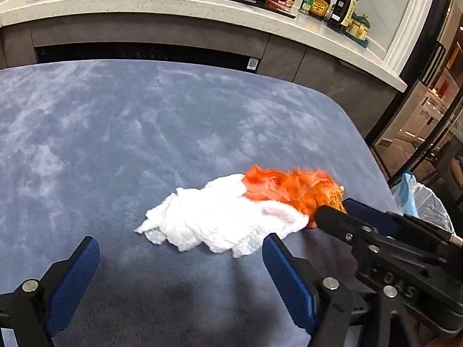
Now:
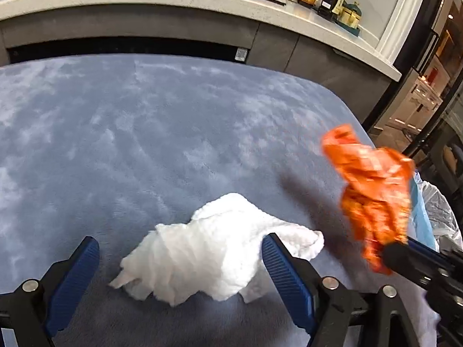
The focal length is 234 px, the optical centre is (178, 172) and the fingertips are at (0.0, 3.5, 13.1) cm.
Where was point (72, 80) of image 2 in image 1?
[103, 79]
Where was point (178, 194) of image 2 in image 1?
[191, 170]
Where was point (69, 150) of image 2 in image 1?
[104, 134]
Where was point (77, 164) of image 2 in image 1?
[110, 145]
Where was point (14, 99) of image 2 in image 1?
[51, 92]
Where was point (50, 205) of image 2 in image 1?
[87, 175]
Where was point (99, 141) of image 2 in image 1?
[128, 128]
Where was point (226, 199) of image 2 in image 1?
[230, 177]
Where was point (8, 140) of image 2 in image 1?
[49, 125]
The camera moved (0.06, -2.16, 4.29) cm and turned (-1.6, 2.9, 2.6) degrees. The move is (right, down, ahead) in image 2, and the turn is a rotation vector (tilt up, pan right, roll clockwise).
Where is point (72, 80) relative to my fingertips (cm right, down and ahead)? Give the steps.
Match in image 1: (103, 79)
Lens distortion: too large to triangulate
Depth by eye ~ 22.4 cm
Right of the camera ~ -11.6 cm
Down from the camera ~ -10.2 cm
Offset = (right, down, depth) - fingertips = (-11.6, -10.2, 22.4) - (0.0, 3.5, 13.1) = (-11.6, -13.7, 9.3) cm
Would the fingertips close on that exact spot? no
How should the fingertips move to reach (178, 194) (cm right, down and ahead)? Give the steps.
Match in image 1: (191, 170)
Lens distortion: small
Without the rotation = (191, 170) rotated by (1.6, -2.9, -2.6) degrees = (179, 163)
Disparity in y = 163 - 194 = -31 px
Pixels from centre = 163 - 172 = -9 px
Depth = (focal length * move down - pixels from centre * move ahead) / disparity = (234 * (-2.16) - (-9) * 4.29) / (-31) = (-505.44 - (-38.61)) / (-31) = -466.83 / (-31) = 15.1 cm
Right of the camera = (x - centre x) * depth / focal length = (178 - 178) * 15.1 / 234 = 0.0 cm
Down from the camera = (y - centre y) * depth / focal length = (194 - 172) * 15.1 / 234 = 1.4 cm
Offset = (right, down, depth) - fingertips = (0.0, 1.4, 15.1) - (0.0, 3.5, 13.1) = (0.0, -2.1, 2.0) cm
Would the fingertips close on that exact spot? no
